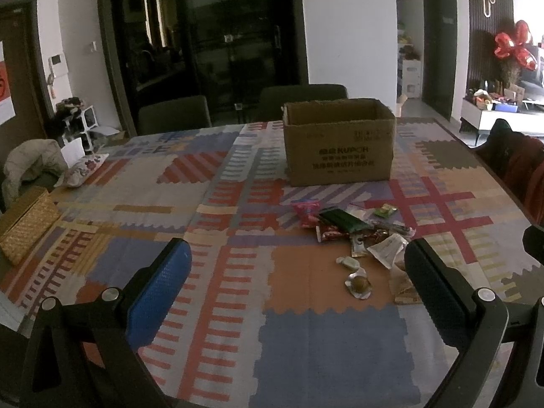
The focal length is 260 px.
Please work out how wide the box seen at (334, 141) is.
8.9 inches.
